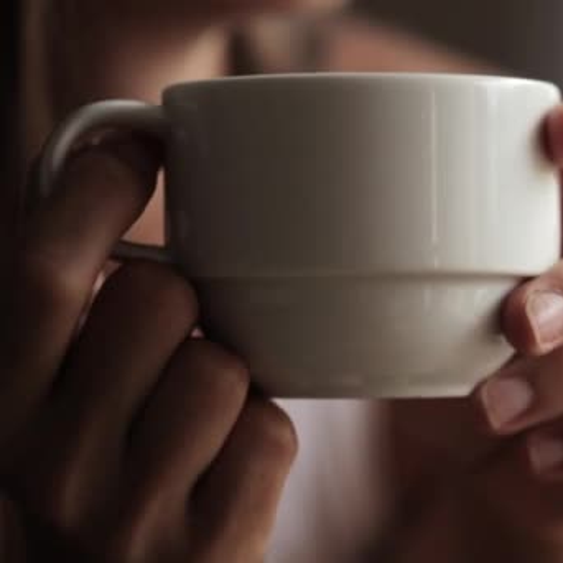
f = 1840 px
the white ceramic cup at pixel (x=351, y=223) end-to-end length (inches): 3.9
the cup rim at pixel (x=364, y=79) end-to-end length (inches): 2.9
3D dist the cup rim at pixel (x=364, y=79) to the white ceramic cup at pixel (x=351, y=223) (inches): 1.1
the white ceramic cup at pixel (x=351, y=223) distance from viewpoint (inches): 13.5
